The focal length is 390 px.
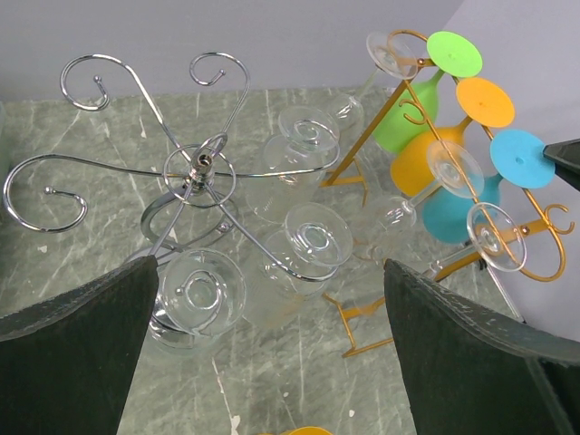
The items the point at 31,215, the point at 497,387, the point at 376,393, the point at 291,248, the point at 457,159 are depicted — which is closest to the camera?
the point at 497,387

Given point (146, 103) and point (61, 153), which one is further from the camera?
point (146, 103)

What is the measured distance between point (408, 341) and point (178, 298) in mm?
156

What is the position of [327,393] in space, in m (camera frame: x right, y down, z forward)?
(0.056, 0.264, 0.583)

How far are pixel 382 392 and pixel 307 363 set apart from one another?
13.3 cm

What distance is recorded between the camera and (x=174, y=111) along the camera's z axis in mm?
729

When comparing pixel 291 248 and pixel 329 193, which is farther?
pixel 329 193

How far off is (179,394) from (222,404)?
59 millimetres

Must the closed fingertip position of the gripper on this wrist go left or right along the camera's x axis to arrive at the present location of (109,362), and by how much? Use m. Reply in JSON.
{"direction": "left", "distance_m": 0.043}

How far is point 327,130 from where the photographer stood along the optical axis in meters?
0.353

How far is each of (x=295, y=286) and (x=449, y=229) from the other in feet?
1.066

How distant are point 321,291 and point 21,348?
9.48 inches

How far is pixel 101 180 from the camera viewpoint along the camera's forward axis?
0.615 m

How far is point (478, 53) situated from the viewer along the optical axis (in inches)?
19.51

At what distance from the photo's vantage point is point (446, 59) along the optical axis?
0.480 metres

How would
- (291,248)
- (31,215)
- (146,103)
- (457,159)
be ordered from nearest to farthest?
(291,248), (457,159), (31,215), (146,103)

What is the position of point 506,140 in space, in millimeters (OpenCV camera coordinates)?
(244, -86, 441)

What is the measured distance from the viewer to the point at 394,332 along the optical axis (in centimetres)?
13.4

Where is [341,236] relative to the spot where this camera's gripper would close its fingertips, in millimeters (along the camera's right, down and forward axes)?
(47, -4, 154)

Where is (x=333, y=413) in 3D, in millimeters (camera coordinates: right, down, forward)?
(63, 288, 571)

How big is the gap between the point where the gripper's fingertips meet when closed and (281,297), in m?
0.162

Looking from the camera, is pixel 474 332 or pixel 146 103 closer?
pixel 474 332

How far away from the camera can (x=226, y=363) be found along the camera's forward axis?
553 mm

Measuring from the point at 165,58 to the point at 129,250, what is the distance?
34.1cm

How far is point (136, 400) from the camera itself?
494mm

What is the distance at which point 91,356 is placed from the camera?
0.098 m

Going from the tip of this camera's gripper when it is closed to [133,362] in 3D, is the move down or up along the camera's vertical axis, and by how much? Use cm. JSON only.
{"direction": "down", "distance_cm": 2.9}
